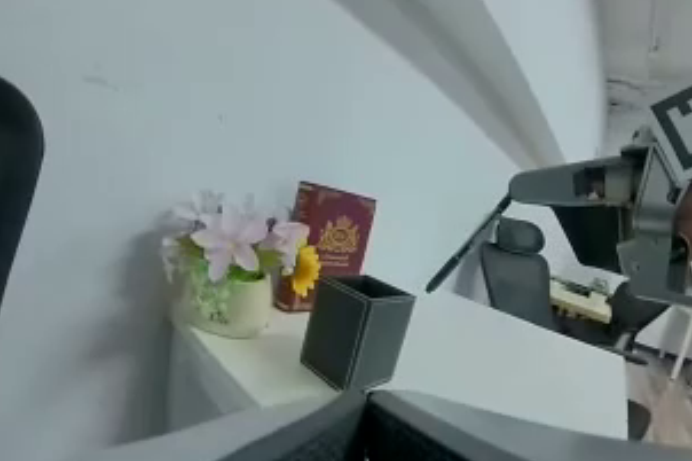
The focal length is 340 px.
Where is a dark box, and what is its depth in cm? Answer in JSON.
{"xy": [360, 317], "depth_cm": 35.5}
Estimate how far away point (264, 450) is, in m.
0.071
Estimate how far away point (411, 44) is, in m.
0.784
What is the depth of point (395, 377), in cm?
42.9
